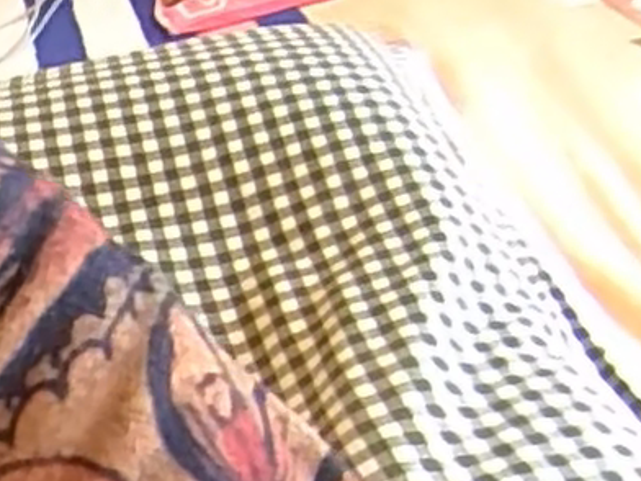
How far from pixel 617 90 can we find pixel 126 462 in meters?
0.647

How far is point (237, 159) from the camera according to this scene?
0.530 meters

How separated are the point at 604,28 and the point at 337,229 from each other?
447 millimetres

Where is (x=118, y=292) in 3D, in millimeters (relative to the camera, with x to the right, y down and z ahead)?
(-39, 10, 217)

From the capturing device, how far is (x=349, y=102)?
21.89 inches

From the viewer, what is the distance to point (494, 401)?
1.349 feet

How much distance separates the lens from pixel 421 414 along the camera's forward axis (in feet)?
1.291

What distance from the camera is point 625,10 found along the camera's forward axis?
0.893m

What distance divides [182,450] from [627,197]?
20.74 inches

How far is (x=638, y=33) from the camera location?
863 millimetres

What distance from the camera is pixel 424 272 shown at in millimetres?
471

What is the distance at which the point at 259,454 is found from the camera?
227 millimetres

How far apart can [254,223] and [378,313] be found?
90mm

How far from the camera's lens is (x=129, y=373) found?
21.2 cm

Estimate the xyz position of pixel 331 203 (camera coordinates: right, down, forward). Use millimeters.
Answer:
(4, -17, 514)

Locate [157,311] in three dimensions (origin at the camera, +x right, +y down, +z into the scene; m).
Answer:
(-0.032, 0.014, 0.224)

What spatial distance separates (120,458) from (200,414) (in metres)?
0.020
